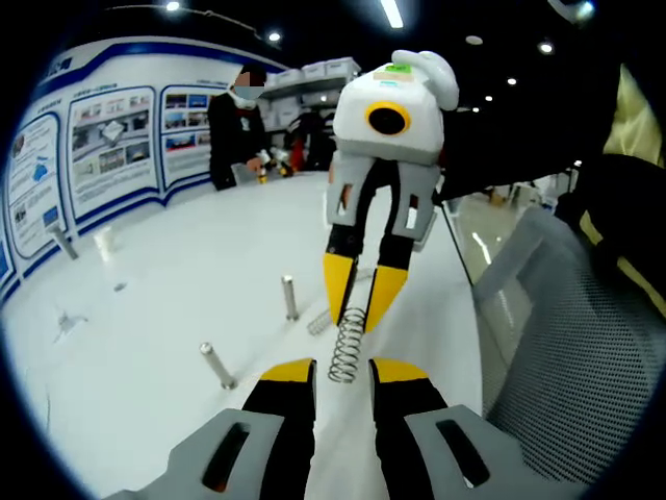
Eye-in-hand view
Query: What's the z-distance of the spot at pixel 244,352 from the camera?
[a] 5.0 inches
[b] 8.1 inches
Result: b
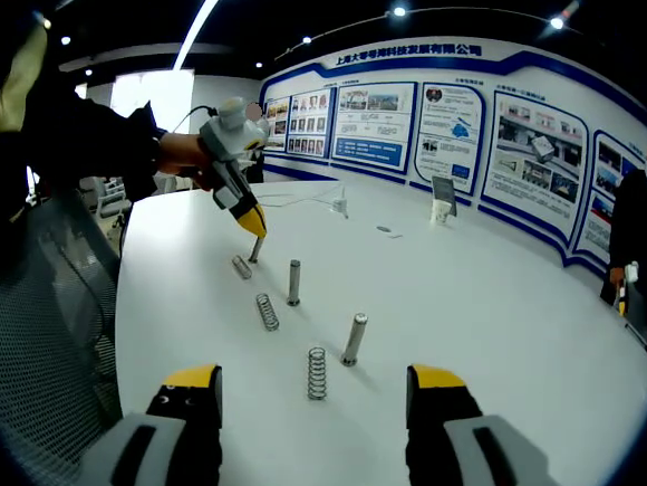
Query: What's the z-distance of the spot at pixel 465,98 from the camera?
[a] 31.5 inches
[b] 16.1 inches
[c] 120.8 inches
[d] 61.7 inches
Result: d
